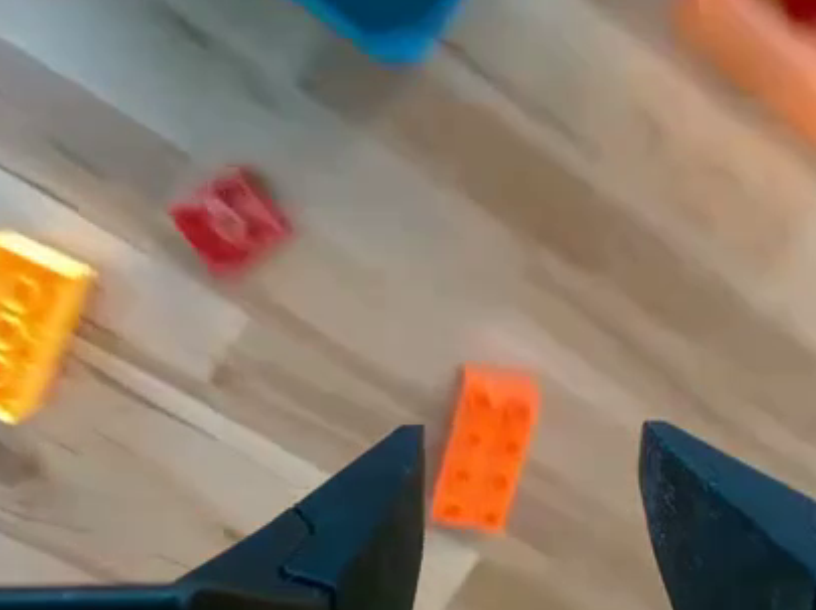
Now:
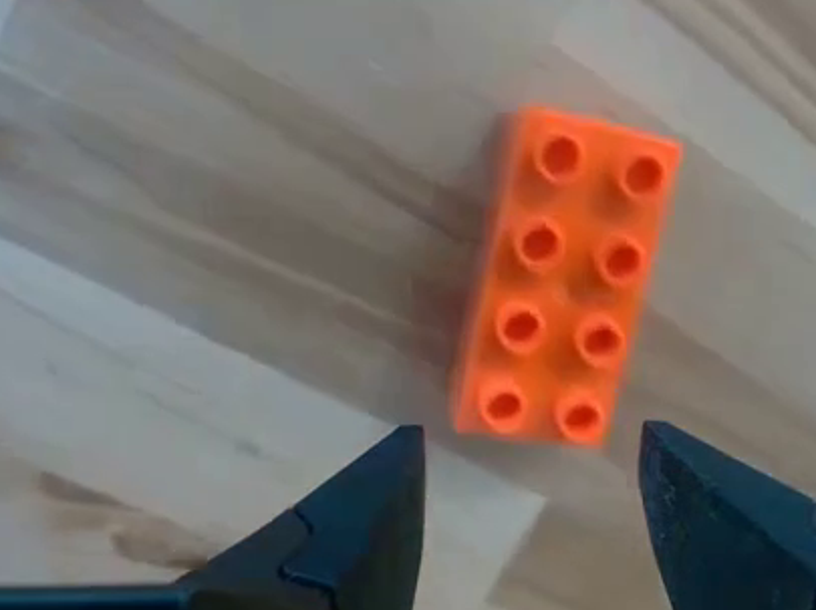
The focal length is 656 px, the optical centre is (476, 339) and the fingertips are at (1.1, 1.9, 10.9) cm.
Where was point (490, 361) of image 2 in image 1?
[448, 490]
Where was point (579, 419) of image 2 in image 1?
[489, 518]
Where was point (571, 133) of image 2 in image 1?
[486, 394]
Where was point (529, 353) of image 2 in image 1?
[467, 487]
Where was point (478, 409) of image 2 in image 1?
[440, 512]
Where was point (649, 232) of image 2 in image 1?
[523, 436]
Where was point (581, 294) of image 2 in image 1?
[491, 463]
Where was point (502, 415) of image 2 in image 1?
[451, 515]
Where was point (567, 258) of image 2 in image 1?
[485, 446]
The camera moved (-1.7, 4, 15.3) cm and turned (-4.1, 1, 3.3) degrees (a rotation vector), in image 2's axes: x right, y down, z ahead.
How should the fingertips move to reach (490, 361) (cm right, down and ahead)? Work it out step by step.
Match in image 1: (448, 490)
Lens distortion: small
With the camera's turn undone = (448, 490) rotated by (4.1, -1, -3.3) degrees = (444, 443)
Shift in y = 443 − 361 = 82 px
Pixels from centre = 443 − 339 = 104 px
Depth = (focal length × move down − pixels from centre × move ahead) / shift = (656 × 4 − 104 × 15.3) / 82 = (2624 − 1591.2) / 82 = 1032.8 / 82 = 12.6 cm
Right of the camera = (x − centre x) × depth / focal length = (490 − 476) × 12.6 / 656 = 0.3 cm
Down from the camera = (y − centre y) × depth / focal length = (361 − 339) × 12.6 / 656 = 0.4 cm
From the fingertips = (right, down, depth) − fingertips = (0.3, 0.4, 12.6) − (1.1, 1.9, 10.9) = (-0.8, -1.5, 1.7) cm
If I closed now, would that point be between the fingertips? no
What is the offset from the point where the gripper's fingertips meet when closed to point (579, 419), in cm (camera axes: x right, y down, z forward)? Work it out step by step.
Match in image 1: (489, 518)
Lens distortion: small
With the camera's turn undone = (489, 518) rotated by (4.1, -1, -3.3) degrees = (486, 468)
Shift in x = 486 − 579 = -93 px
Pixels from centre = 486 − 476 = 10 px
Depth = (focal length × move right − pixels from centre × move ahead) / shift = (656 × (-1.7) − 10 × 15.3) / (-93) = (-1115.2 − 153) / (-93) = -1268.2 / (-93) = 13.6 cm
Right of the camera = (x − centre x) × depth / focal length = (579 − 476) × 13.6 / 656 = 2.1 cm
Down from the camera = (y − centre y) × depth / focal length = (419 − 339) × 13.6 / 656 = 1.7 cm
From the fingertips = (right, down, depth) − fingertips = (2.1, 1.7, 13.6) − (1.1, 1.9, 10.9) = (1.0, -0.2, 2.7) cm
If I closed now, would that point be between the fingertips? no
